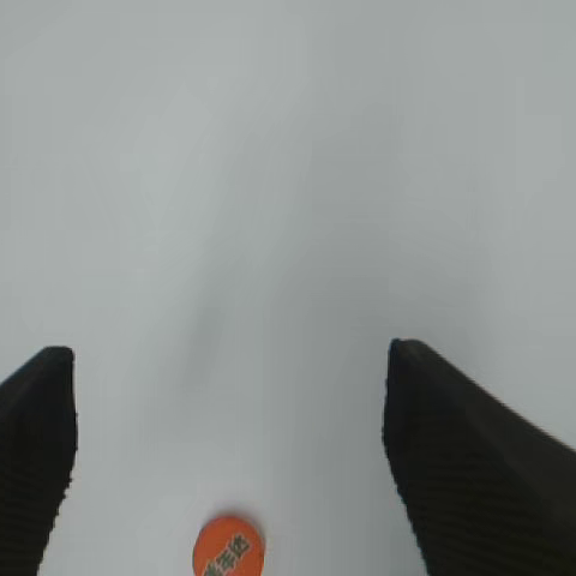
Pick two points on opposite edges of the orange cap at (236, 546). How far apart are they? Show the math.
Real size ~ 2.6 cm
Endpoints: (196, 546), (263, 546)
Apparent size = 263 - 196 = 67 px
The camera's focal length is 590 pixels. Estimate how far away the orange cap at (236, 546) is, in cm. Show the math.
Distance from the camera = focal length * real size / apparent size = 590 * 2.6 / 67 = 22.9 cm
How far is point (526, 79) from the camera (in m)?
0.284
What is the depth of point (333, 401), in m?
0.249
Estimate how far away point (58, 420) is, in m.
0.109
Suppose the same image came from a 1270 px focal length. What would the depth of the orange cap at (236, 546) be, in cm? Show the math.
Distance from the camera = focal length * real size / apparent size = 1270 * 2.6 / 67 = 49.3 cm
